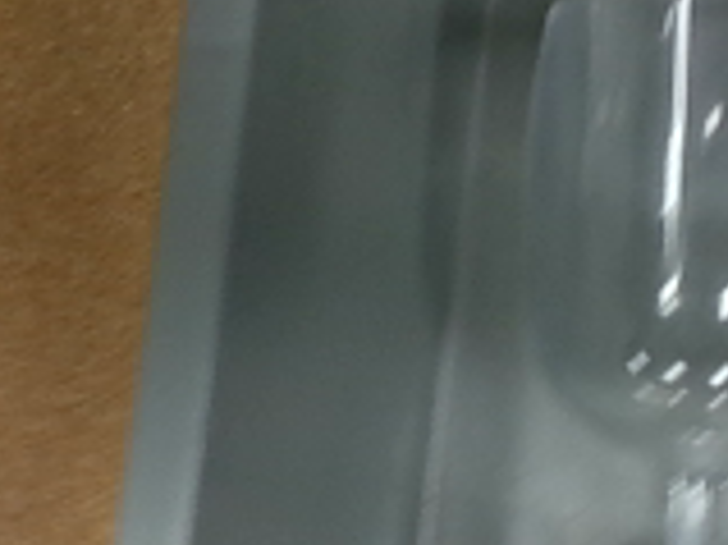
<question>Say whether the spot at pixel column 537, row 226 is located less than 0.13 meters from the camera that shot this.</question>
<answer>no</answer>
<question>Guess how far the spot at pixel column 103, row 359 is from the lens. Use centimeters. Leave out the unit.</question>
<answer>45.6</answer>
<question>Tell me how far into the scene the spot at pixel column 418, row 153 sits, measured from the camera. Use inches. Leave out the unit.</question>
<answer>13.2</answer>
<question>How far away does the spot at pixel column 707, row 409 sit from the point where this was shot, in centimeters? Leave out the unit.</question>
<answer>29.5</answer>
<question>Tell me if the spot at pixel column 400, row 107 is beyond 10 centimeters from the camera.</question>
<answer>yes</answer>
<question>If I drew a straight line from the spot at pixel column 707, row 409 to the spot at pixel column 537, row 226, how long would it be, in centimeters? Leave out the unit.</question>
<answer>5.3</answer>
